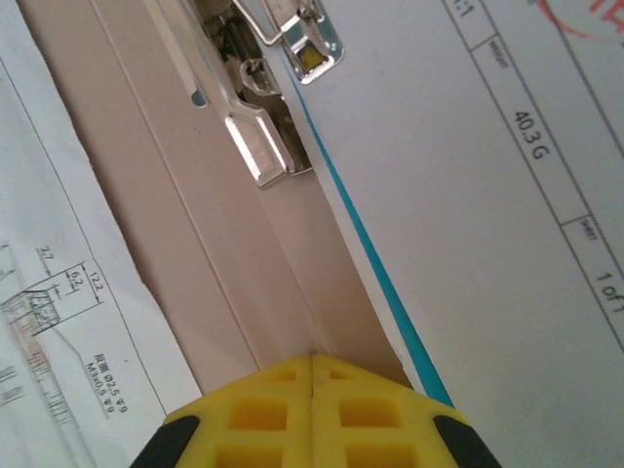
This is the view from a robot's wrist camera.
Report the horizontal and vertical correction that brings the gripper in line with the metal clip located at (264, 146). (in cm) Just the number. Positive means right and down.

-1.2, -5.3

Where is the teal sheet located at (398, 303) left-right relative to the gripper fingers, and how far, in cm? Just the number. Use signs: + is right.

1.7

if the hand moves 3 cm straight ahead, does it still fall short of the metal clip located at (264, 146)

No

